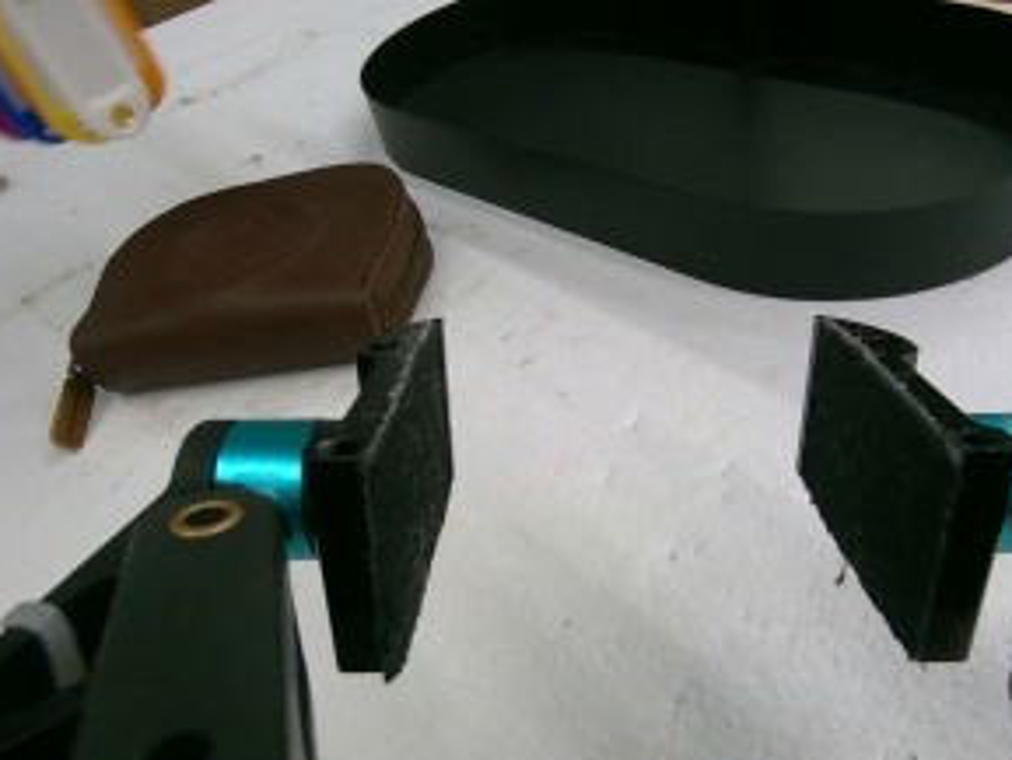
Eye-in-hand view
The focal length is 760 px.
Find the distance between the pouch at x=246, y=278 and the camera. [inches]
Approx. 9.2 in
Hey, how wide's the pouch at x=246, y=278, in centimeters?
Approx. 10.9 cm
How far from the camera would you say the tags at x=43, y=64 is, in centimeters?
Approx. 20.3 cm
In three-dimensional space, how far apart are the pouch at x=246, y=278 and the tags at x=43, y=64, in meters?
Approx. 0.074 m
